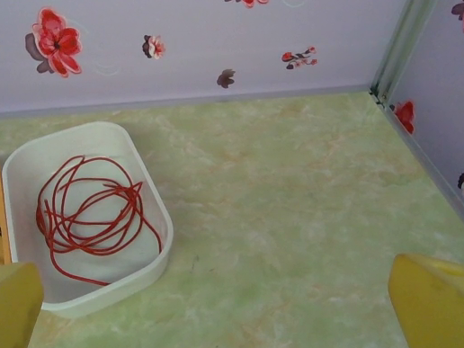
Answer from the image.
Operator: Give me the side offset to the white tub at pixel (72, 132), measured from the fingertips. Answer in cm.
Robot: left by 19.3
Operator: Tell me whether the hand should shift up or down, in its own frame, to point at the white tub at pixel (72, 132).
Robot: down
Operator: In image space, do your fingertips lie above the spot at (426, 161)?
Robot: no
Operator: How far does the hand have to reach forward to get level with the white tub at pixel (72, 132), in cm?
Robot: 37.9
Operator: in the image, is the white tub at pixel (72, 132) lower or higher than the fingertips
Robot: higher
